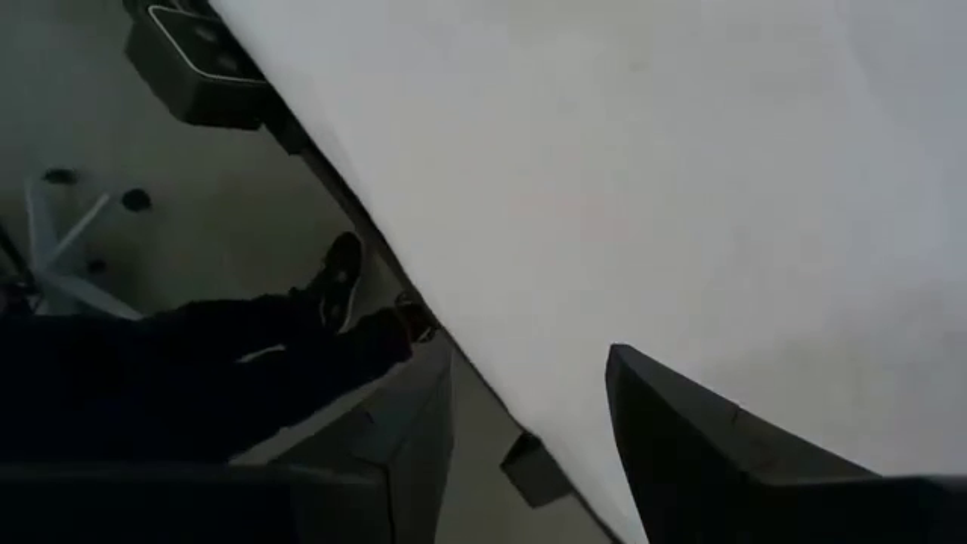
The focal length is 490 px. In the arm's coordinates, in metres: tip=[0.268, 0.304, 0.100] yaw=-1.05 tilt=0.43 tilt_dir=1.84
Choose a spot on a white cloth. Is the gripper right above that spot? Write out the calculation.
White cloth: at (653, 174)
Where the gripper would land: (612, 260)
Error right in the picture ~ 0.013 m
Error up in the picture ~ 0.035 m
Picture right, in the arm's axes = (cos(yaw), sin(yaw)) = (cos(-1.05), sin(-1.05)) = (0.498, -0.867)
Picture up, in the arm's axes = (-sin(yaw), cos(yaw)) = (0.867, 0.498)
Move = error right * picture right + error up * picture up = 0.013 * (0.498, -0.867) + 0.035 * (0.867, 0.498) = (0.037, 0.006) m
Goal = tip + move = (0.268, 0.304) + (0.037, 0.006) = (0.305, 0.310) m
Distance to move = sqrt(0.037**2 + 0.006**2) = 0.037 m
Lined up (within 0.02 m)? 0.037 >= 0.02, so no
